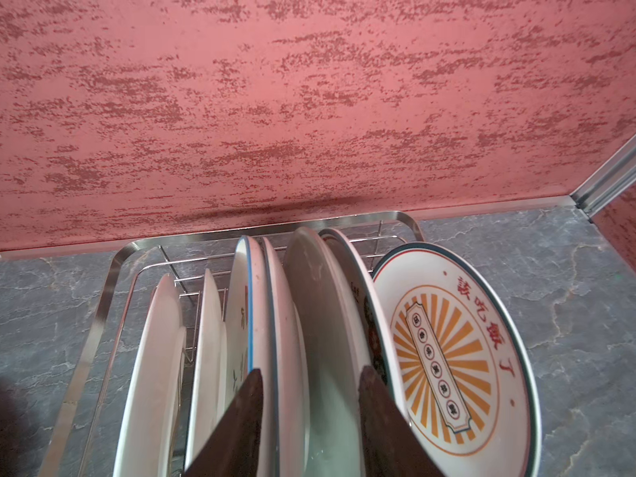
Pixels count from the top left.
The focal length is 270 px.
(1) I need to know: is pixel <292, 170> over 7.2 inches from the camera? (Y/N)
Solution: Y
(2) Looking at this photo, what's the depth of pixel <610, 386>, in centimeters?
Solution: Maybe 30.8 centimeters.
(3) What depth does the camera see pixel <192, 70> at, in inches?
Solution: The depth is 9.4 inches.
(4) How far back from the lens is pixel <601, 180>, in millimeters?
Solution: It's 452 millimeters away.
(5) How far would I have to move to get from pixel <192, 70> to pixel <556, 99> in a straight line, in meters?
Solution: About 0.410 meters.
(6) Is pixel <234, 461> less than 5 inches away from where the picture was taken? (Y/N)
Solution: Y
